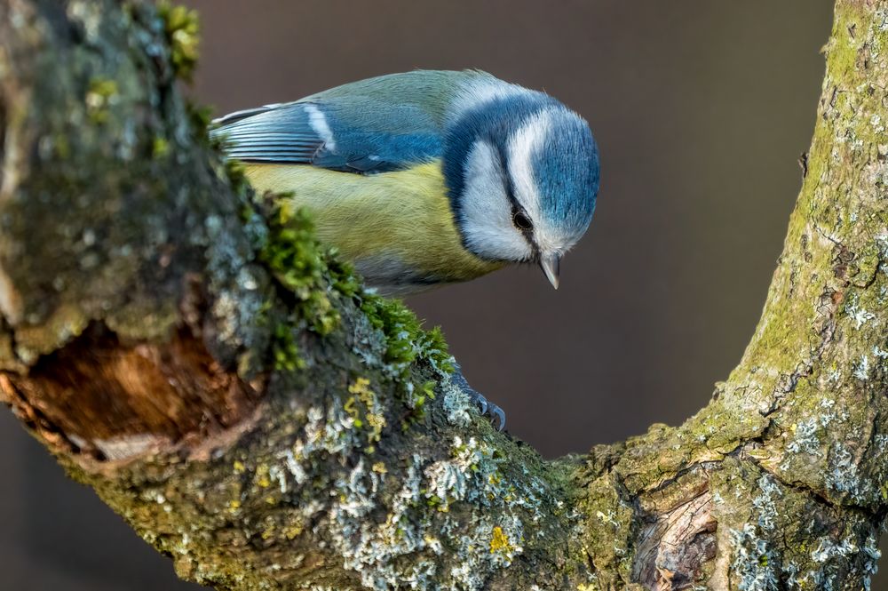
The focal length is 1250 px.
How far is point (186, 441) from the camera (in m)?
0.145
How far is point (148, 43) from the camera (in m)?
0.133
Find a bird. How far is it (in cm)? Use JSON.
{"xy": [428, 176], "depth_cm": 22.3}
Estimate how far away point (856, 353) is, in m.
0.172
